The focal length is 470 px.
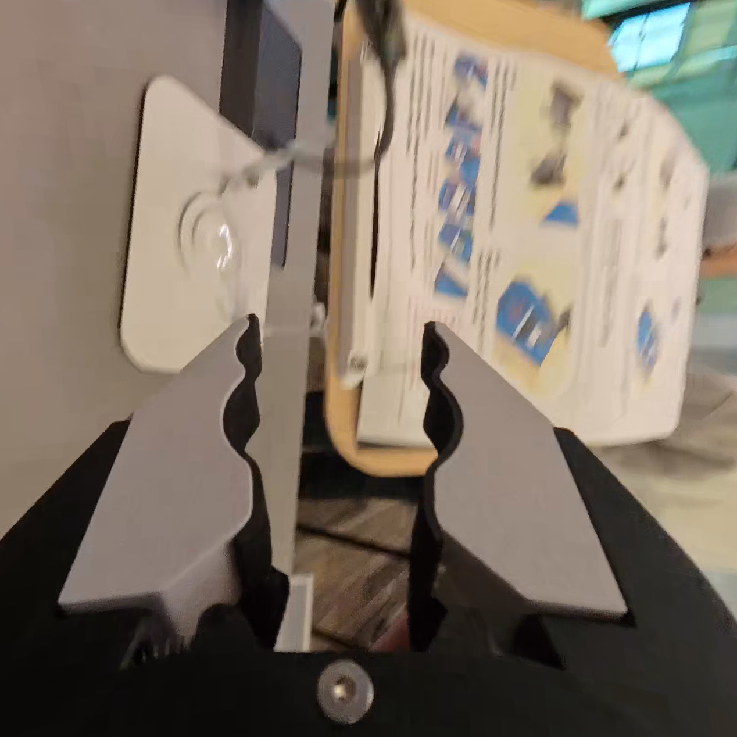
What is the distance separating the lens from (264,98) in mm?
475

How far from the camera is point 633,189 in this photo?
401 mm

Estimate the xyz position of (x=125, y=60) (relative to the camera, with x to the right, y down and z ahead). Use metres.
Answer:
(-0.177, -0.223, 0.328)

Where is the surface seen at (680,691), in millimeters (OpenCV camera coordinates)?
(35, 37, 56)

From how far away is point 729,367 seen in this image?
12.363 feet

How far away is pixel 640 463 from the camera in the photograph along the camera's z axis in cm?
99.7

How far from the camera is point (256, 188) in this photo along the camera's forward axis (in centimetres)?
46.2

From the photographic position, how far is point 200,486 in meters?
0.076

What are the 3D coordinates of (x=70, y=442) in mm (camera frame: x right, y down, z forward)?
(-203, 50, 304)

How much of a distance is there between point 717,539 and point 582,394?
79.5 cm

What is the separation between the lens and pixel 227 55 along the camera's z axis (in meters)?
0.422

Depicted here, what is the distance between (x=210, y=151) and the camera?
404mm

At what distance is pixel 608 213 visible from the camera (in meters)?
0.387

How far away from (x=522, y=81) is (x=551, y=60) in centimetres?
3.2

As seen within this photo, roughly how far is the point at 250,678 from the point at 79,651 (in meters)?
0.022
